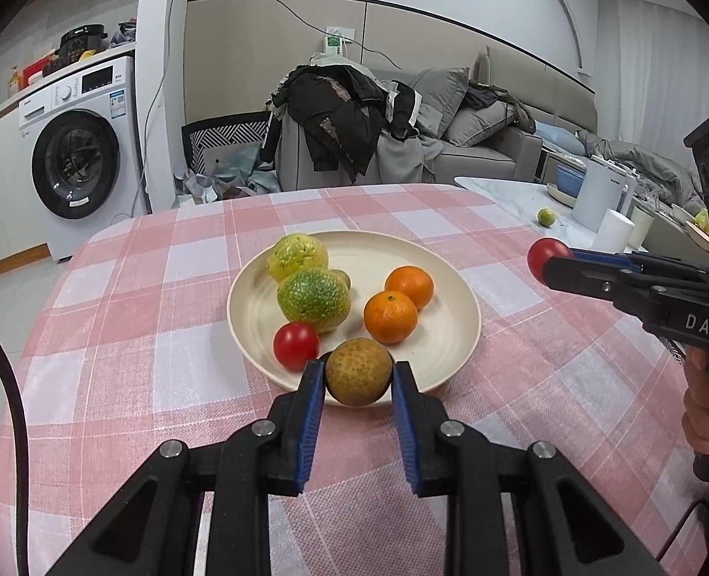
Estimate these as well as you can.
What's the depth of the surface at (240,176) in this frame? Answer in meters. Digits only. 1.659
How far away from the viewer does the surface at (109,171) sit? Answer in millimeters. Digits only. 1013
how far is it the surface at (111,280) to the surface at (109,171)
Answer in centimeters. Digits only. 121.8
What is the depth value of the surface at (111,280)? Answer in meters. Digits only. 0.298
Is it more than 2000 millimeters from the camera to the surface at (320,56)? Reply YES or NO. NO
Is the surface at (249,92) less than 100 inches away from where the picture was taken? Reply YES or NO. YES
